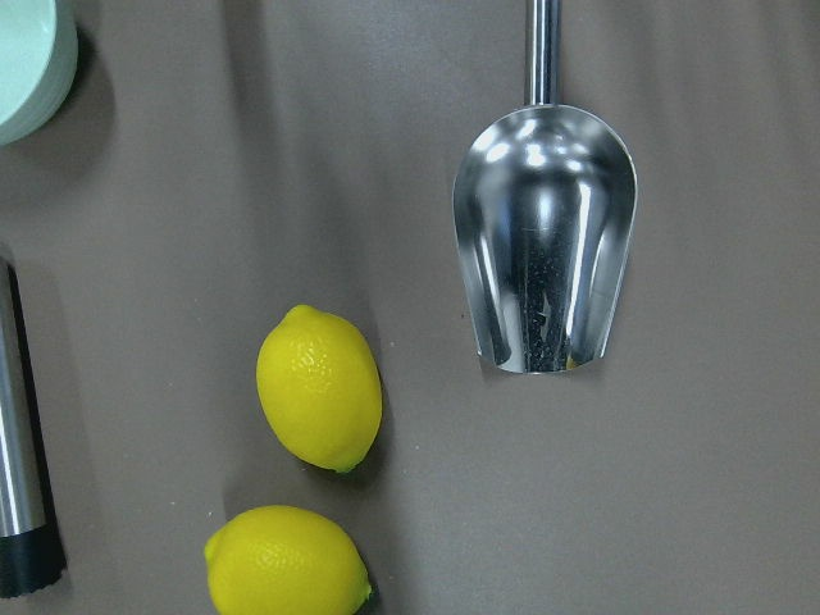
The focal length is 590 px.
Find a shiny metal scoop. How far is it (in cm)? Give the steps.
Location: (546, 244)
Opposite edges: (456, 176), (635, 199)
Size in the image = √((635 - 456)² + (199 - 176)²) = 180 px
Physical size ≈ 9.6 cm
Distance from the camera = focal length × physical size / size in the image = 590 × 9.6 / 180 = 31.5 cm
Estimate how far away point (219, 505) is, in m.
0.364
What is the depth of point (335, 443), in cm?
30.4
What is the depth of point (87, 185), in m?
0.376
